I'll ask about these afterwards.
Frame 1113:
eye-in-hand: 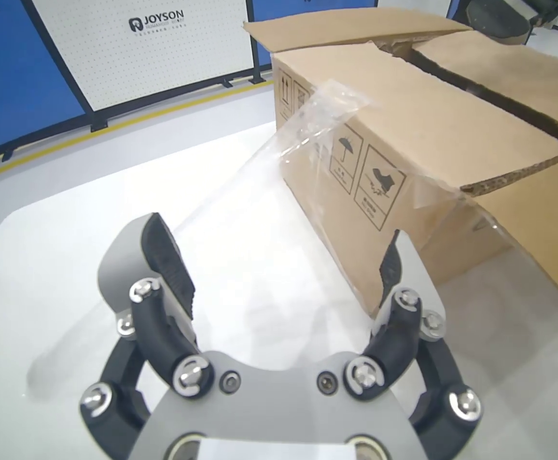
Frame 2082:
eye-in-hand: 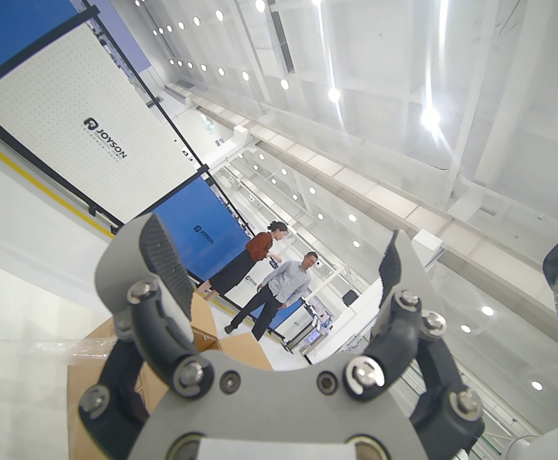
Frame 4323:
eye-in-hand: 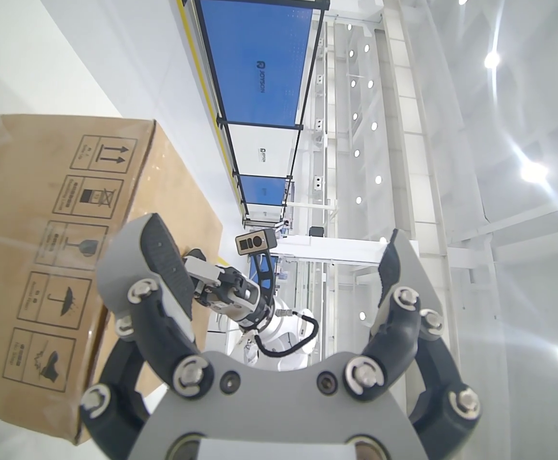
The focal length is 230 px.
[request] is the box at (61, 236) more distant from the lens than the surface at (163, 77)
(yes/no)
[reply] No.
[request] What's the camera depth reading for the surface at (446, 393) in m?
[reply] 0.062
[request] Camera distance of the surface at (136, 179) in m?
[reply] 0.177
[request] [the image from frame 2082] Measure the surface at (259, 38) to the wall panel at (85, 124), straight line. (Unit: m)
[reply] 8.182
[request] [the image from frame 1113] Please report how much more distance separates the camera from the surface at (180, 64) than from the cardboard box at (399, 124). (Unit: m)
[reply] 1.687
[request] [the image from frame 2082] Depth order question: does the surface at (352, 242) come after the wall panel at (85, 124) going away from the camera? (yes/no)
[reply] Yes.
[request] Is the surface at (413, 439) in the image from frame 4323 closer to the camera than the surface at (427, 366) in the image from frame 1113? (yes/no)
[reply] Yes.
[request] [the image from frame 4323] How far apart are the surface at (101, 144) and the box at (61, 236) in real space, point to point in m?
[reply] 0.079
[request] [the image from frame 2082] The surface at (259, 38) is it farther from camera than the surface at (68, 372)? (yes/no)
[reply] Yes.
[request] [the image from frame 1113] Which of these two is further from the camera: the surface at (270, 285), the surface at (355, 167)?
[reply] surface at (270, 285)
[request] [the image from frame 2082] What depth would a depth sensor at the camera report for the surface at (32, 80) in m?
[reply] 1.413
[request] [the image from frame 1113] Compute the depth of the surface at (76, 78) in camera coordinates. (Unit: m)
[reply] 1.534
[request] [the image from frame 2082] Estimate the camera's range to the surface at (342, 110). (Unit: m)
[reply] 7.880
